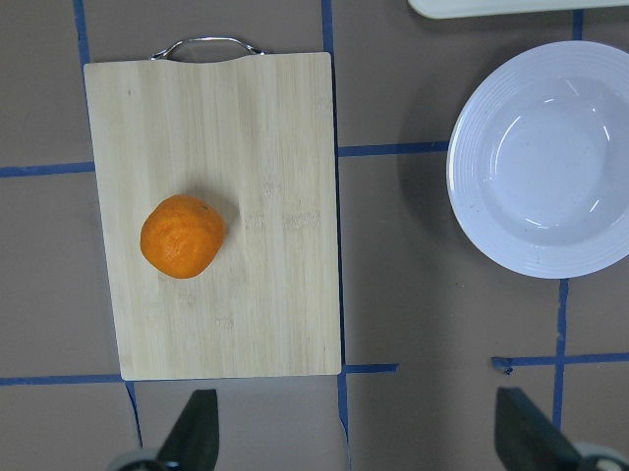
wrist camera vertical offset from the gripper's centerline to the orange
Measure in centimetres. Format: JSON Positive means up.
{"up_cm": 3.1}
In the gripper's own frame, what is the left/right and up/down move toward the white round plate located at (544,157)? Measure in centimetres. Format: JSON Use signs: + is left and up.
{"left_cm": -21.7, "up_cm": 10.6}
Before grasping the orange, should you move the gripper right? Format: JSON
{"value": false}
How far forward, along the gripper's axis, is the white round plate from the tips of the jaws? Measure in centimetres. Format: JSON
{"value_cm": 30.8}
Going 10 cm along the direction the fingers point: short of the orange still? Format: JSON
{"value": true}
